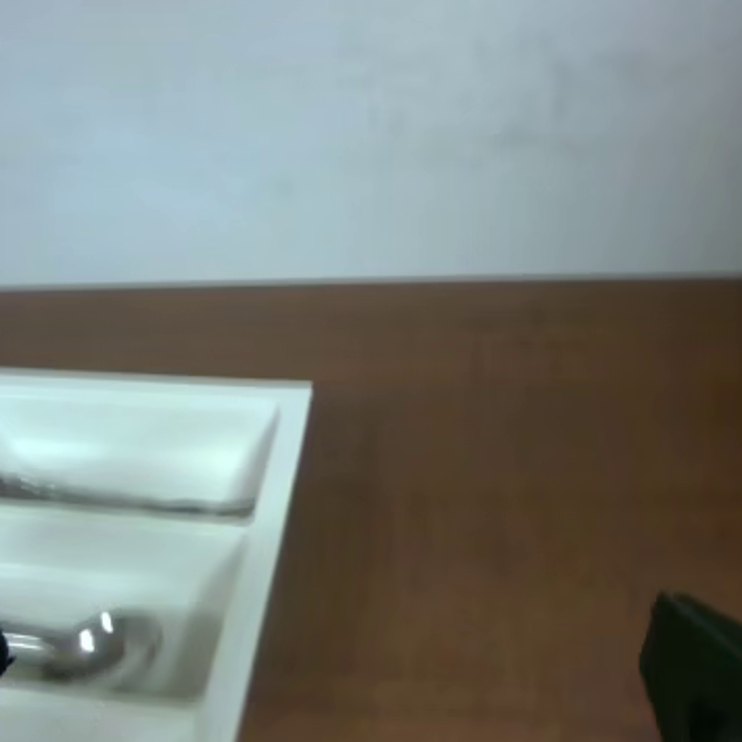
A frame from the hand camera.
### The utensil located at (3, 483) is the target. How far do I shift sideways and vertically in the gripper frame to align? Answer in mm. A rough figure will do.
220 mm left / 195 mm down

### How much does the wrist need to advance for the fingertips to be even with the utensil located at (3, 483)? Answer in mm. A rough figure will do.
324 mm

